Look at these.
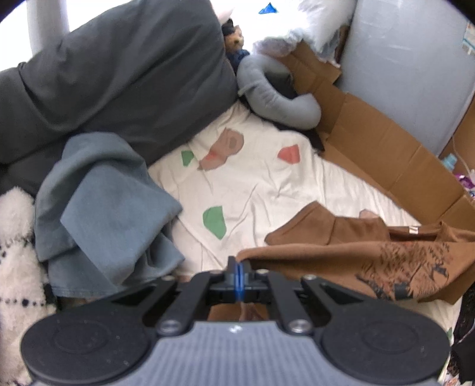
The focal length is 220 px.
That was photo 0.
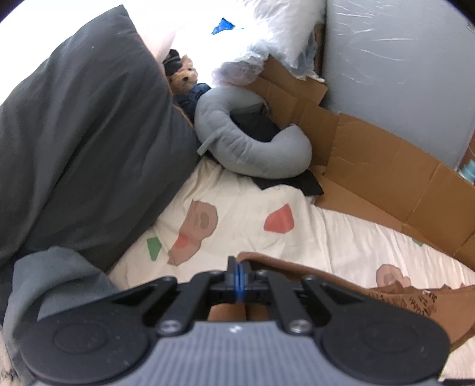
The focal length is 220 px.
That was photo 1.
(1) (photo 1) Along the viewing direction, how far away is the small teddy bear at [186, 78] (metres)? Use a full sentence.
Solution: The small teddy bear at [186, 78] sits 0.480m from the camera.
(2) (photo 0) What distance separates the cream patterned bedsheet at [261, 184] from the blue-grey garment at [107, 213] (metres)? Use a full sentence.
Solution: From the cream patterned bedsheet at [261, 184] to the blue-grey garment at [107, 213] it is 0.351m.
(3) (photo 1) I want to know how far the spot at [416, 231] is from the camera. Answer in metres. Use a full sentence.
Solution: Seen from the camera, the spot at [416, 231] lies at a depth of 0.487m.
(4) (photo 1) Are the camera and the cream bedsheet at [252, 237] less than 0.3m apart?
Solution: no
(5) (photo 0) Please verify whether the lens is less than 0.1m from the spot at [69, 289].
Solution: no
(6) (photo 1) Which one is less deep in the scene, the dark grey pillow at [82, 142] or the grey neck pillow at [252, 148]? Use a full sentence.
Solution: Checking the dark grey pillow at [82, 142] against the grey neck pillow at [252, 148], the one with less depth is the dark grey pillow.
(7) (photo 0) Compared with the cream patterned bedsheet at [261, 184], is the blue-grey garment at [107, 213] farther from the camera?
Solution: no
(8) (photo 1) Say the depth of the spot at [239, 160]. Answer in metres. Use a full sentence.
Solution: The z-distance from the camera to the spot at [239, 160] is 0.461m.
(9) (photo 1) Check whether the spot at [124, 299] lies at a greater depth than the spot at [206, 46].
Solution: no
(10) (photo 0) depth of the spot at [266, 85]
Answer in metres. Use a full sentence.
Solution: The depth at the spot at [266, 85] is 0.552m.
